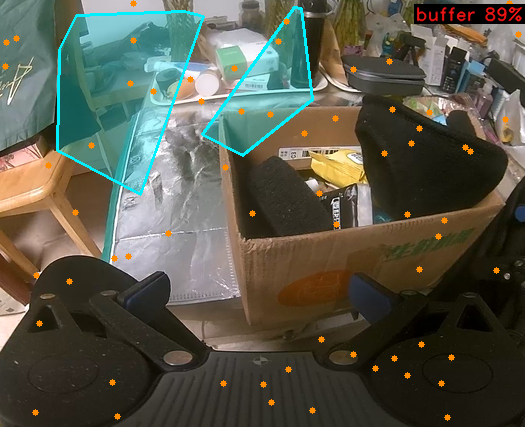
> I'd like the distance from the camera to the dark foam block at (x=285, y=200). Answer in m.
0.233 m
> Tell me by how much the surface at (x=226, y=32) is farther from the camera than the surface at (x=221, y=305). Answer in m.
0.337 m
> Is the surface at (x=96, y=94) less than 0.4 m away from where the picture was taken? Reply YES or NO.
NO
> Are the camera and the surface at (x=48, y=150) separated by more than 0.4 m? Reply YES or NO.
YES
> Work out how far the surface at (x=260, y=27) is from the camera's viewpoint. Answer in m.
0.891 m
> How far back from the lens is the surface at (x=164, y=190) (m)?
0.427 m
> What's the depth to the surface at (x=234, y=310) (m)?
0.335 m
